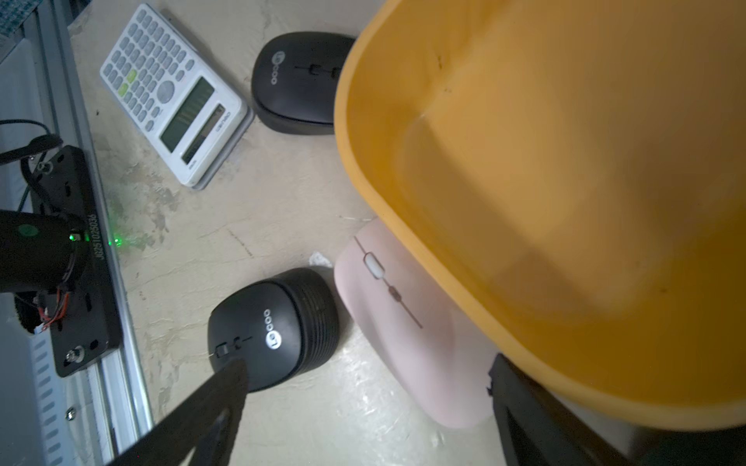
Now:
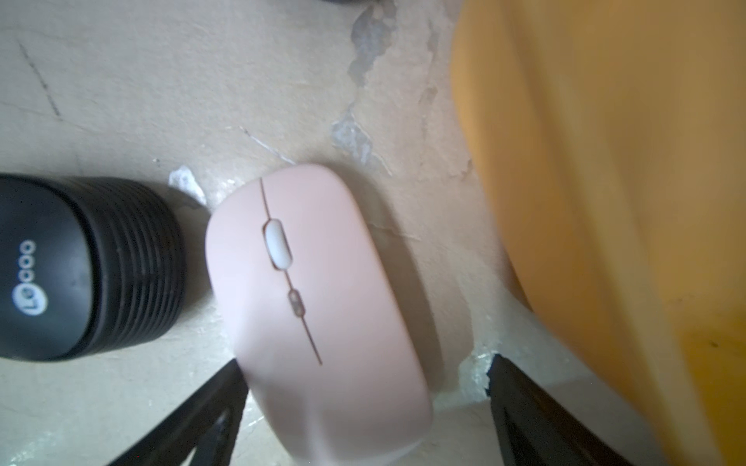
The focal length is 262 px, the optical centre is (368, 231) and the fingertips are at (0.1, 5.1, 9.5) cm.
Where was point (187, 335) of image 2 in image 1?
[346, 353]
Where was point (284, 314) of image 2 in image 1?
[390, 303]
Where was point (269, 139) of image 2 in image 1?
[353, 213]
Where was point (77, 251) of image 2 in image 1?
[287, 307]
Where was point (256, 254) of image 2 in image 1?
[364, 275]
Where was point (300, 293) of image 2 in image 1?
[395, 287]
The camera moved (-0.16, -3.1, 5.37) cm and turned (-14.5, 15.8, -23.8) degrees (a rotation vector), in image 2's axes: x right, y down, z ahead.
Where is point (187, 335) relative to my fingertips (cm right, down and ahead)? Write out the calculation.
Match in image 1: (346, 353)
Lens distortion: small
Without the rotation = (346, 353) rotated by (14.5, -15.8, 23.8) degrees = (240, 254)
Parallax in y = 254 - 335 = -81 px
Pixels from centre = 254 - 231 = 23 px
Depth = (focal length * move down - pixels from centre * move ahead) / parallax = (262 * (-3.1) - 23 * 5.37) / (-81) = (-812.2 - 123.51) / (-81) = -935.71 / (-81) = 11.6 cm
Right of the camera ≈ -8.0 cm
Down from the camera ≈ 4.3 cm
From the fingertips = (right, down, depth) - fingertips = (-8.0, 4.3, 11.6) - (0.1, 5.1, 9.5) = (-8.1, -0.8, 2.1) cm
Between the fingers? no
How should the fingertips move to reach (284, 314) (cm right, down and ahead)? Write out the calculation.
Match in image 1: (390, 303)
Lens distortion: small
Without the rotation = (390, 303) rotated by (14.5, -15.8, 23.8) degrees = (302, 225)
Parallax in y = 225 - 314 = -89 px
Pixels from centre = 225 - 231 = -6 px
Depth = (focal length * move down - pixels from centre * move ahead) / parallax = (262 * (-3.1) - (-6) * 5.37) / (-89) = (-812.2 - (-32.22)) / (-89) = -779.98 / (-89) = 8.8 cm
Right of the camera ≈ -2.8 cm
Down from the camera ≈ 2.6 cm
From the fingertips = (right, down, depth) - fingertips = (-2.8, 2.6, 8.8) - (0.1, 5.1, 9.5) = (-2.9, -2.5, -0.7) cm
Between the fingers? no
